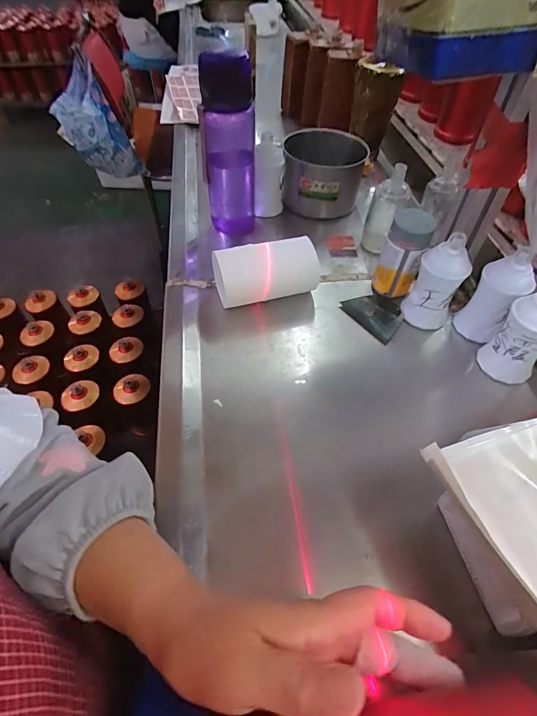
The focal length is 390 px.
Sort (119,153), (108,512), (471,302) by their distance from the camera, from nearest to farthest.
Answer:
(108,512), (471,302), (119,153)

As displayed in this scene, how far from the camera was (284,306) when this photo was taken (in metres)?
0.524

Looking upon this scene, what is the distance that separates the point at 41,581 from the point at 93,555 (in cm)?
4.4

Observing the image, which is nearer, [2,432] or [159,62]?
[2,432]

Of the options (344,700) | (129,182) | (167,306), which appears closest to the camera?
(344,700)

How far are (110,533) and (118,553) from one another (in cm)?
1.7

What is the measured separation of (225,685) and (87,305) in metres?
1.105

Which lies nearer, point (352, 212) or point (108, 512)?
point (108, 512)

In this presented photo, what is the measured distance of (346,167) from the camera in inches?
22.99

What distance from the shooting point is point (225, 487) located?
358 millimetres

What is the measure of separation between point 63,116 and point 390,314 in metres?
1.078

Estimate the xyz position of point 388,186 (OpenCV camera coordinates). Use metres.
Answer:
(0.166, -0.239, 0.537)

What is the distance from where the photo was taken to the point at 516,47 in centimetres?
29.6

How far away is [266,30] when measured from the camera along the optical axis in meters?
1.292

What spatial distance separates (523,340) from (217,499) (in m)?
0.352

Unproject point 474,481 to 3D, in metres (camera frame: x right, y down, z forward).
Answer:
(0.163, 0.098, 0.305)

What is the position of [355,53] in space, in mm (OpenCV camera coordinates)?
(170, -593, 753)

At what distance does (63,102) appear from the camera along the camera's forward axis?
3.592ft

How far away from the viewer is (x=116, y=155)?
3.906 ft

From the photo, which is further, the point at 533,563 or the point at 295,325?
the point at 295,325

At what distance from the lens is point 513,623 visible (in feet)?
0.912

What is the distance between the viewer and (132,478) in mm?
299

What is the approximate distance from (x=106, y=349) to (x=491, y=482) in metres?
0.936
